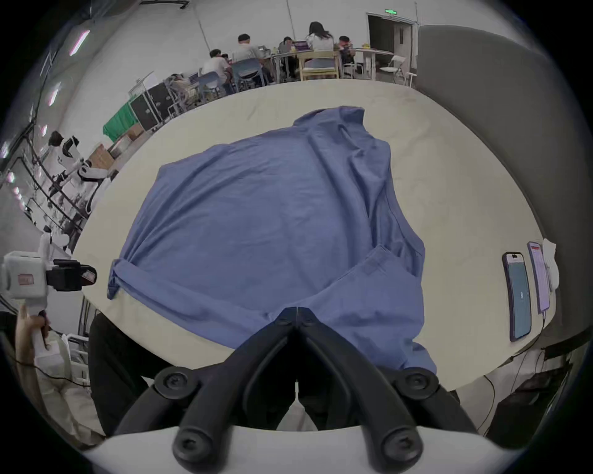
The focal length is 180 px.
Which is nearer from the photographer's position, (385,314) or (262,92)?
(385,314)

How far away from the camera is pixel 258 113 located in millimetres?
564

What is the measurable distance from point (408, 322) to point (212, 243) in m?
0.305

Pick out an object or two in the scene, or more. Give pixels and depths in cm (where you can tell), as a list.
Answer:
- shirt (263, 218): 28.2 cm
- grey partition (498, 113)

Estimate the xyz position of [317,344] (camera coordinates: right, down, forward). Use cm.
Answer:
(1.0, 5.3, 7.6)

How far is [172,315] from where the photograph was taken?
215mm

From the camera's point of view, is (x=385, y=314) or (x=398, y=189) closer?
(x=385, y=314)

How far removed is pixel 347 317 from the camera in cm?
16.2

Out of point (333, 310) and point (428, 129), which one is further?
point (428, 129)

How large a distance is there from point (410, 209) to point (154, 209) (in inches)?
22.49

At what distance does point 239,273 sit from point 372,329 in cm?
18.5

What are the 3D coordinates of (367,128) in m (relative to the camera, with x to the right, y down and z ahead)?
(0.194, -0.299, 0.397)

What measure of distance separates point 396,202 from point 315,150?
0.209 metres

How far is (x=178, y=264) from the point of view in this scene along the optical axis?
263mm

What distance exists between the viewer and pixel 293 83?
2.844 feet

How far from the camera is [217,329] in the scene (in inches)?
7.90

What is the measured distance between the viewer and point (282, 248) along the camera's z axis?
0.248m

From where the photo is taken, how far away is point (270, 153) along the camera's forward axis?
381 millimetres
